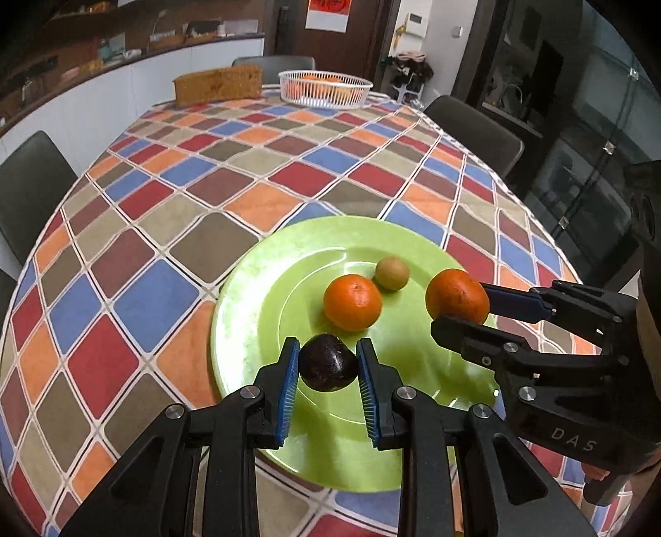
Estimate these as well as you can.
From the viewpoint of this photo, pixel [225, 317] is 156 mm away.
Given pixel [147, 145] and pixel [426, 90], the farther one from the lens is pixel [426, 90].
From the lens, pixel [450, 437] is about 62 mm away.
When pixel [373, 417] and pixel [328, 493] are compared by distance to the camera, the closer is pixel [373, 417].
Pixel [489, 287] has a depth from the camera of 135 mm.
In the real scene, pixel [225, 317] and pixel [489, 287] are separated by 170 mm, point to point.
